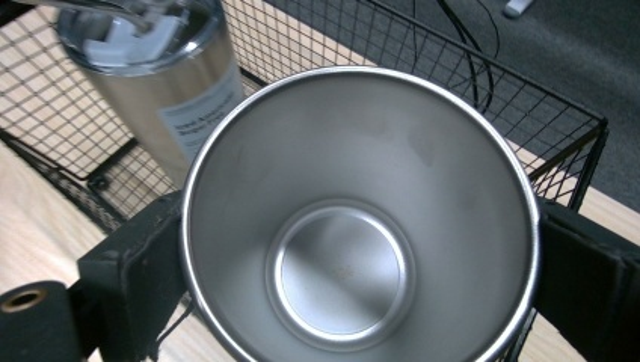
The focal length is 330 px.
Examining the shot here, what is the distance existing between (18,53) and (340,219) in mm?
476

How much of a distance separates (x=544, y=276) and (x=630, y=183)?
53.39 inches

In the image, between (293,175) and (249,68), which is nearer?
(293,175)

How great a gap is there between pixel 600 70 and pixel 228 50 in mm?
1575

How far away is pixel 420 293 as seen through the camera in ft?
0.34

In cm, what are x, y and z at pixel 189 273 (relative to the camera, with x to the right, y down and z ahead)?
(-2.9, 2.1, 7.4)

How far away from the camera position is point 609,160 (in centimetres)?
108.1

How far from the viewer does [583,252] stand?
6.5cm

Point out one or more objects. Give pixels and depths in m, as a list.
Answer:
- open steel cup (355,211): 0.127 m

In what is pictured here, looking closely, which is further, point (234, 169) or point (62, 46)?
point (62, 46)

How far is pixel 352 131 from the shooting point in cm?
10.3

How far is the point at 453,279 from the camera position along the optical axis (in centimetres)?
9.5

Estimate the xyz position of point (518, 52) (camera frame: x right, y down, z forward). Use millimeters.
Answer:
(778, -504, 1274)

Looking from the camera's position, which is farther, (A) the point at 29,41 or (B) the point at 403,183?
(A) the point at 29,41

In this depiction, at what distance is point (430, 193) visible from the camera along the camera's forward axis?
10.3 centimetres

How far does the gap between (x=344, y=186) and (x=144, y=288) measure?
0.07 metres

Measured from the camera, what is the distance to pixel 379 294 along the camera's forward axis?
114 mm

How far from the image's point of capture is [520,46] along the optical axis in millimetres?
1286
